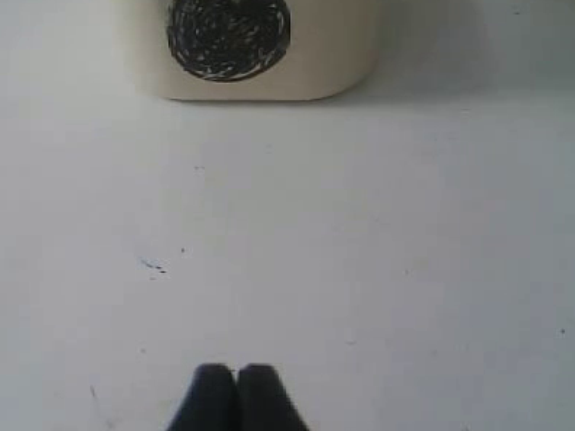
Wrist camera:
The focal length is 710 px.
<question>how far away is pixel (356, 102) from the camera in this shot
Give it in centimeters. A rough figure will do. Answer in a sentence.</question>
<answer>Measured from the camera, pixel (356, 102) is 43 centimeters away.</answer>
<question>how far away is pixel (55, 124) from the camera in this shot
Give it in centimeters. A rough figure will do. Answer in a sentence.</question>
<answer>Measured from the camera, pixel (55, 124) is 41 centimeters away.</answer>
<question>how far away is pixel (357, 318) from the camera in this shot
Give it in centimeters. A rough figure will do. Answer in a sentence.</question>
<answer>Measured from the camera, pixel (357, 318) is 31 centimeters away.</answer>
